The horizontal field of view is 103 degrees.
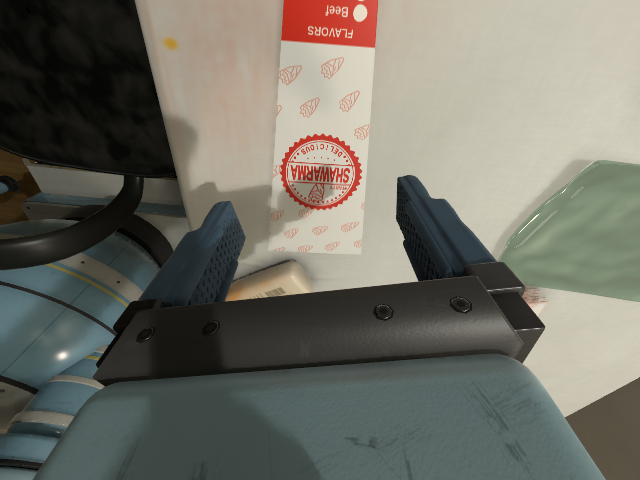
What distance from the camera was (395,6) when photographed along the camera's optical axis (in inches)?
6.68

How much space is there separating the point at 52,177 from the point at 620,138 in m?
1.328

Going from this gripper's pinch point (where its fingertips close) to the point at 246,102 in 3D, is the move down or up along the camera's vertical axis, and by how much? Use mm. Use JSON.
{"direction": "up", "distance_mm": 92}

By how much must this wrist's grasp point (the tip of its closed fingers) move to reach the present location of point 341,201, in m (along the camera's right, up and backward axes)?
(0.024, 0.021, -0.103)

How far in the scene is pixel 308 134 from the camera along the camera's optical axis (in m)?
0.217

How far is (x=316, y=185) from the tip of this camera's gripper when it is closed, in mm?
99

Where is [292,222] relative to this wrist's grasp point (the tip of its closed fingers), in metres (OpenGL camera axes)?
(-0.027, 0.001, -0.119)

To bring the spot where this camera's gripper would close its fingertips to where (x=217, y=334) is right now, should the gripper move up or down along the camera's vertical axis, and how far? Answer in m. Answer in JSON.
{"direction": "down", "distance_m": 0.041}

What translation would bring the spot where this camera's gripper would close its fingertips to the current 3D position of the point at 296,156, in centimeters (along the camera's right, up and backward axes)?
(-1.8, 5.7, -7.6)

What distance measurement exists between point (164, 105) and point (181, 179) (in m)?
0.064

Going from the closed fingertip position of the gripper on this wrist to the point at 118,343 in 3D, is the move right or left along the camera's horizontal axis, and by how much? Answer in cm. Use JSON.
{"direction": "left", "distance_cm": 4.9}

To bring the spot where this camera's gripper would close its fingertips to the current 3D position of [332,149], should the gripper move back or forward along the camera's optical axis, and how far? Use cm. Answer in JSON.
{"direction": "forward", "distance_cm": 7.2}

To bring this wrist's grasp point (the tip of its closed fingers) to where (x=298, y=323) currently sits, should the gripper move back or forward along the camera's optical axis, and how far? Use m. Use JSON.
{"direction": "back", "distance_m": 0.091}

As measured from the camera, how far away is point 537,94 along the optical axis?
20.1cm

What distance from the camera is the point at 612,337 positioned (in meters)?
0.406

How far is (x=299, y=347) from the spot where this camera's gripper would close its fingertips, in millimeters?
105

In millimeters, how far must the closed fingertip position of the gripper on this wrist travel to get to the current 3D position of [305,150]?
95

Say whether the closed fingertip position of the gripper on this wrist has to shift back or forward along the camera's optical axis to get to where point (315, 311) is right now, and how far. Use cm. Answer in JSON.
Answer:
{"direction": "back", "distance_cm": 8.9}

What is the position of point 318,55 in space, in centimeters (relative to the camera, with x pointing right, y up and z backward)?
(-0.1, 13.3, -18.3)

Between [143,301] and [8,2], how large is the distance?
0.588 metres
